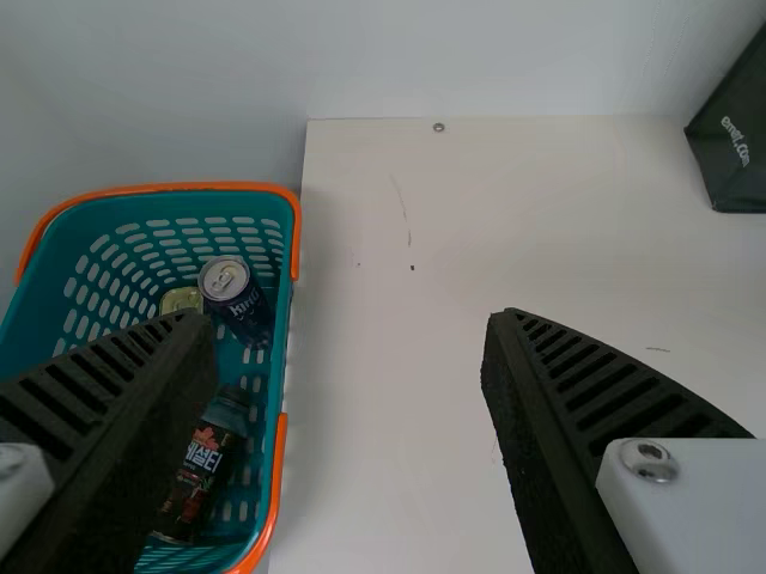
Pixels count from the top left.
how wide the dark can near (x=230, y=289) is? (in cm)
5.1 centimeters.
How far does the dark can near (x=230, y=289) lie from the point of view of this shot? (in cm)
48.5 centimeters.
